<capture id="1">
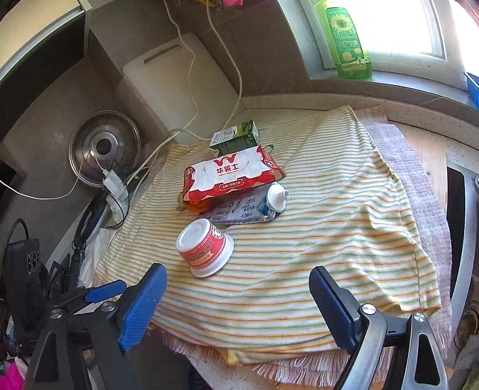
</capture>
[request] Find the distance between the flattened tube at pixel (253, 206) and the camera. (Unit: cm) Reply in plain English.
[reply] Its depth is about 28.7 cm.
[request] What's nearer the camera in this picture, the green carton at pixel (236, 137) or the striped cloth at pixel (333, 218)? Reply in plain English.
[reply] The striped cloth is in front.
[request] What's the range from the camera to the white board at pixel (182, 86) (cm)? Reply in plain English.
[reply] Roughly 53.6 cm.
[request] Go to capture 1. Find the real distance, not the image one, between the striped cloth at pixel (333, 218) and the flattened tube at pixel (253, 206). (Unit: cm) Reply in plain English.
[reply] Best guess: 11.3 cm.
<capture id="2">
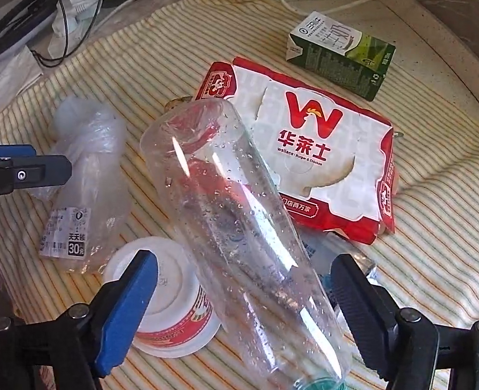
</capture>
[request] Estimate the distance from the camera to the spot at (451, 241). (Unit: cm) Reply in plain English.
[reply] 19.1 cm or so.
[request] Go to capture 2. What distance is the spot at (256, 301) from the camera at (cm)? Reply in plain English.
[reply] 10.5 cm from the camera.
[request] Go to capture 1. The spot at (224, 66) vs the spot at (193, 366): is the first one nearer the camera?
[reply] No
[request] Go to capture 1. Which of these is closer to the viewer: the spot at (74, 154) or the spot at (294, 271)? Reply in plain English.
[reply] I'd say the spot at (294, 271).
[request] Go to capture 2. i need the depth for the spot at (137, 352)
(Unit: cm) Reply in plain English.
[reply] 15.9 cm from the camera.
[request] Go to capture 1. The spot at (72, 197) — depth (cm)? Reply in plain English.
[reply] It's roughly 61.0 cm from the lens.
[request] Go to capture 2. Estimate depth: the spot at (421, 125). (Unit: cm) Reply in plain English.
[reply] 25.8 cm.
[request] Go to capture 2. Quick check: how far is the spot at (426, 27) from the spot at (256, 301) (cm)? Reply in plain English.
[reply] My estimate is 47.9 cm.
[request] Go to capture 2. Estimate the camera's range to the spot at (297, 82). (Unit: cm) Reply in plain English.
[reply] 20.1 cm or so.
